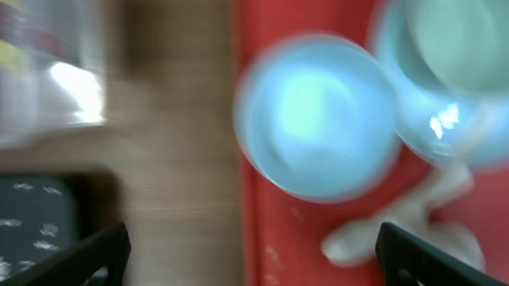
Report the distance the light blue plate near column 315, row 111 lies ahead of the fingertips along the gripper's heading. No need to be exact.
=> approximately 15 cm
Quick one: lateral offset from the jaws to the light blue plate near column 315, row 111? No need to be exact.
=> right 6 cm
